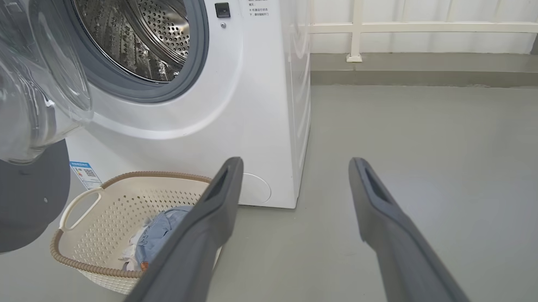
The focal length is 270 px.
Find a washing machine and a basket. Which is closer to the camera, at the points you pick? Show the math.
Washing machine: pixel (220, 17), depth ≈ 41.1 cm
Basket: pixel (138, 194), depth ≈ 60.5 cm
Compare the depths: 41.1 < 60.5
Answer: washing machine
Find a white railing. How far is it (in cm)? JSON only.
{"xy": [356, 27], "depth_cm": 113.9}
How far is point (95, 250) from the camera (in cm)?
52.9
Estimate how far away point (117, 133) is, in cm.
56.2
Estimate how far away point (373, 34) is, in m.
1.235
